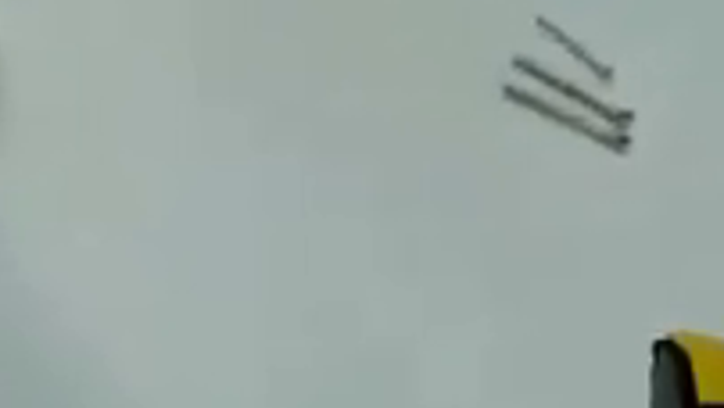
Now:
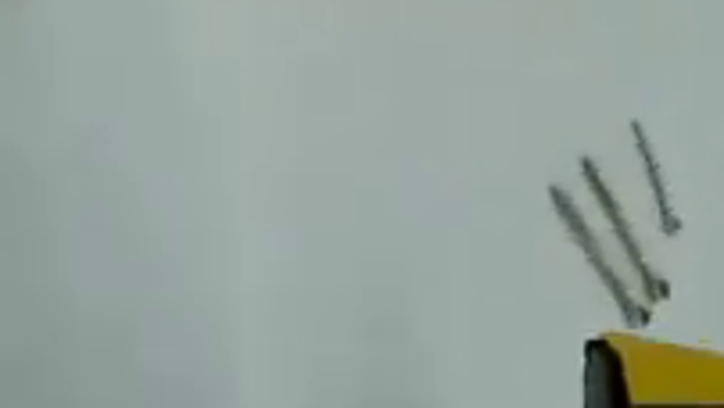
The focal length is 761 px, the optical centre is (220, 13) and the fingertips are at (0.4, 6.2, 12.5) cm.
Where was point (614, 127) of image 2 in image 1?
[527, 29]
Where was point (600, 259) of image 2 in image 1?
[560, 115]
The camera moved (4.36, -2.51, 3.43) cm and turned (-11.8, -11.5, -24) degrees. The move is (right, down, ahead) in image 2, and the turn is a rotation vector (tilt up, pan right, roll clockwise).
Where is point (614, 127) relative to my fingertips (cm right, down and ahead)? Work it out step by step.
Match in image 1: (527, 29)
Lens distortion: too large to triangulate
Depth by eye: about 21.9 cm
Right of the camera: about 12.6 cm
Down from the camera: about 3.6 cm
Offset = (right, down, depth) - fingertips = (12.6, 3.6, 21.9) - (0.4, 6.2, 12.5) = (12.2, -2.6, 9.4) cm
Would closing now pinch that exact spot? no
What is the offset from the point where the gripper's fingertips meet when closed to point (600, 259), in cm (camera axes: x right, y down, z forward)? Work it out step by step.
Match in image 1: (560, 115)
Lens distortion: large, but it has little effect on this depth
Without the rotation = (560, 115) rotated by (11.8, 11.5, 24) degrees = (700, 138)
Shift in y = 138 - 259 = -121 px
Pixels from centre = 138 - 13 = 125 px
Depth = (focal length * move down - pixels from centre * move ahead) / shift = (761 * (-2.51) - 125 * 3.43) / (-121) = (-1910.11 - 428.75) / (-121) = -2338.86 / (-121) = 19.3 cm
Right of the camera: about 11.0 cm
Down from the camera: about 7.1 cm
Offset = (right, down, depth) - fingertips = (11.0, 7.1, 19.3) - (0.4, 6.2, 12.5) = (10.6, 0.9, 6.8) cm
Would closing now pinch that exact spot? no
